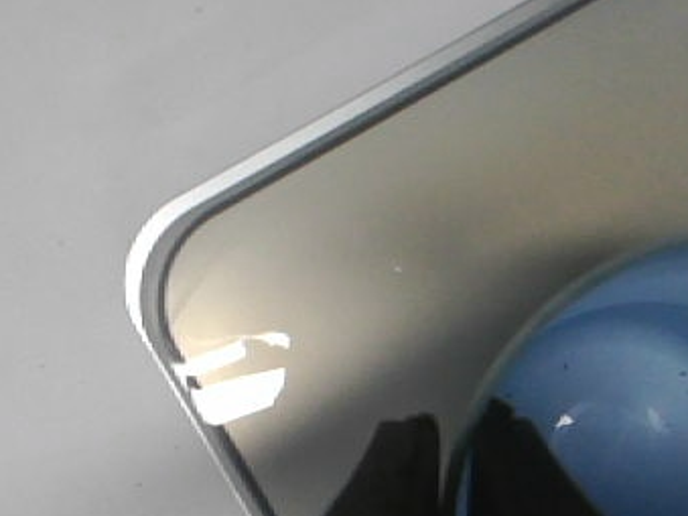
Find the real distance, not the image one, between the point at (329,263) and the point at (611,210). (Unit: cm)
6.4 cm
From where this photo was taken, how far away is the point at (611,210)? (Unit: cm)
21.9 cm
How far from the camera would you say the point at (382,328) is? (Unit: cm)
21.9 cm
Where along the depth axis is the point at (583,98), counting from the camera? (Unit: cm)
21.8 cm
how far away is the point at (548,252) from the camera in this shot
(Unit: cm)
21.9 cm
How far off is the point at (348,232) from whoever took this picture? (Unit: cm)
21.7 cm
